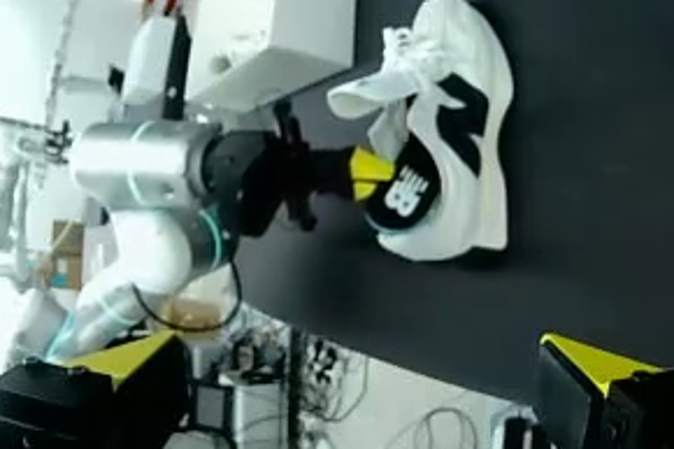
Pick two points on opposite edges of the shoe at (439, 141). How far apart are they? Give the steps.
Actual size: about 23.6 cm
Opposite edges: (400, 29), (475, 244)
Size in pixels = sqrt((475 - 400)^2 + (244 - 29)^2) = 228 px
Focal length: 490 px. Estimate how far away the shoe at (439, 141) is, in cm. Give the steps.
Depth = focal length * actual size / size in pixels = 490 * 23.6 / 228 = 50.7 cm
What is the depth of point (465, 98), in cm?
47.3
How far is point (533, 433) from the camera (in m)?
1.02
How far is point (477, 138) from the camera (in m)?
0.47
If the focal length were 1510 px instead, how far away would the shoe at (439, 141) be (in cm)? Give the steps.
Depth = focal length * actual size / size in pixels = 1510 * 23.6 / 228 = 156.3 cm
